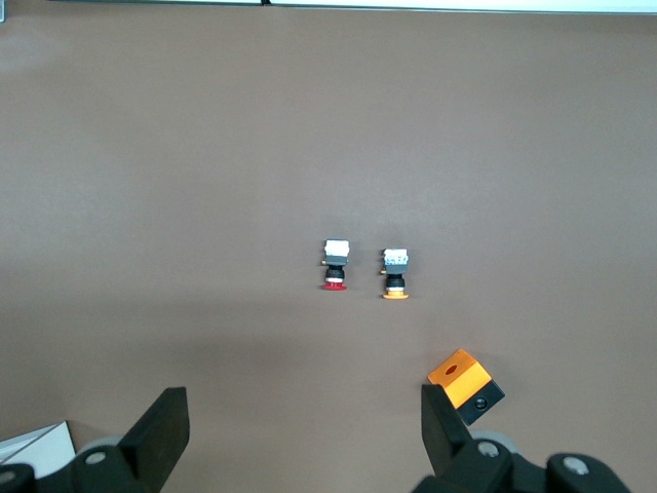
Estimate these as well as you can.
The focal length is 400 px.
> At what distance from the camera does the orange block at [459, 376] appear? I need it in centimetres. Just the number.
56.6
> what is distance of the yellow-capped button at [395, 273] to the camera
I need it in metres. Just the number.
0.609
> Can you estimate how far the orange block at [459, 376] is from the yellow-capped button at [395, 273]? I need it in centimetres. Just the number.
17.3
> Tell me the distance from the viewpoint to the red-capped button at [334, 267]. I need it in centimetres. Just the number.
61.5
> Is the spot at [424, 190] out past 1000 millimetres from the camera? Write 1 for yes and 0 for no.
0
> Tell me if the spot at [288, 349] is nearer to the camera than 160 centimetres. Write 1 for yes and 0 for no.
1
